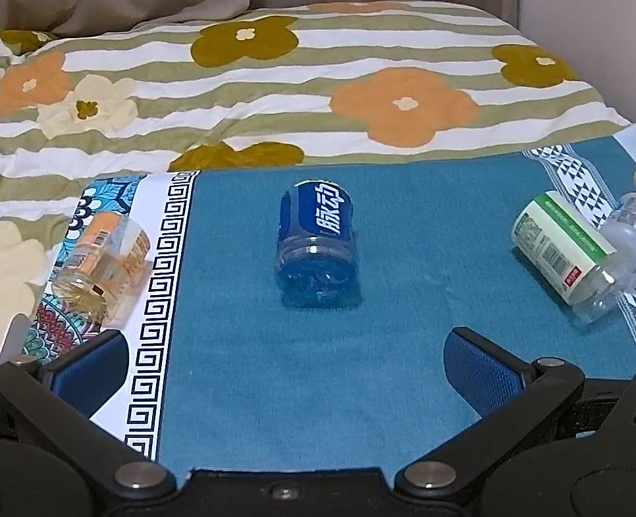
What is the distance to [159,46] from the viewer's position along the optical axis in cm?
110.5

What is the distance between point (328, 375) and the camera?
0.357m

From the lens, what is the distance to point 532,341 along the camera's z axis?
14.44 inches

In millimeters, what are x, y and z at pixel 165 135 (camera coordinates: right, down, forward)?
(-295, -237, 901)

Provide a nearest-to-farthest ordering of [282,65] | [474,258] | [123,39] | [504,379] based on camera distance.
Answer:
[504,379]
[474,258]
[282,65]
[123,39]

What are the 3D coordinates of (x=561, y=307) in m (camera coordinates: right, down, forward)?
(0.211, 0.045, 0.387)

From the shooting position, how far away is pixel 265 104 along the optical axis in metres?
0.937

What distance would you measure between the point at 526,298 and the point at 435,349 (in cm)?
9.9

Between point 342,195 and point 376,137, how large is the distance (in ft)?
1.622

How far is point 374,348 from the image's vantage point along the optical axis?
370 millimetres

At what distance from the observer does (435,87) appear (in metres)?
0.967

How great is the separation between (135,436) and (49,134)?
0.828 m

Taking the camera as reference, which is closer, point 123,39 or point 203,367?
point 203,367

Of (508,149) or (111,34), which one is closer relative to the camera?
(508,149)

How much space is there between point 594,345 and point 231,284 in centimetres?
31.3

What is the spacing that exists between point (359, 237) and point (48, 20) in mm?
1474

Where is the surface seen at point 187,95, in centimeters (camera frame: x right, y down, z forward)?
(-27.9, -34.7, 98.6)

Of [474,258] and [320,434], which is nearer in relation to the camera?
[320,434]

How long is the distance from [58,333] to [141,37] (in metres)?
1.035

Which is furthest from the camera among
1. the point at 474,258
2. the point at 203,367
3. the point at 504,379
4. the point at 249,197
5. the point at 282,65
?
the point at 282,65

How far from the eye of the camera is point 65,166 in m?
0.832

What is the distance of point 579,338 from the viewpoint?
1.199 feet

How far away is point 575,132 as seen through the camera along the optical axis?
0.801 meters
